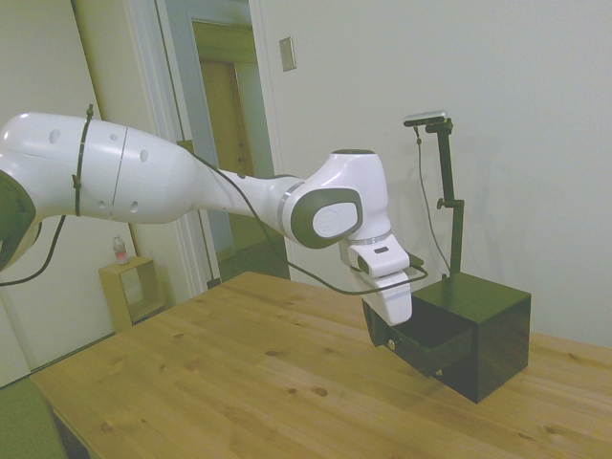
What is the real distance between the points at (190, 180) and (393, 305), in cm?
32.6
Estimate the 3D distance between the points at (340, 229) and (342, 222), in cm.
1.1
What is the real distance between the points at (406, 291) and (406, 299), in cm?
1.3
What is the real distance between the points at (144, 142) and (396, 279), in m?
0.374
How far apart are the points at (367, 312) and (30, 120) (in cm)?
54.1
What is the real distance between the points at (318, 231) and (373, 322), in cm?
22.8
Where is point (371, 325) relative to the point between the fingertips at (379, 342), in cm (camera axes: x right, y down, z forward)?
-1.7, -3.6, -1.8
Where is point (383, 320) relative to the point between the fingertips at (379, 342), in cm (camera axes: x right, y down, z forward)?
0.2, -4.7, -3.1
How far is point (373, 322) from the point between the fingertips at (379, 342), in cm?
5.6
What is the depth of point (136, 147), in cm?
40.2
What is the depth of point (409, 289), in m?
0.549
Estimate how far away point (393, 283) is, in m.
0.544
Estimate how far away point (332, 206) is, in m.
0.512
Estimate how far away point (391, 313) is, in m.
0.547
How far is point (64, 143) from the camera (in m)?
0.371
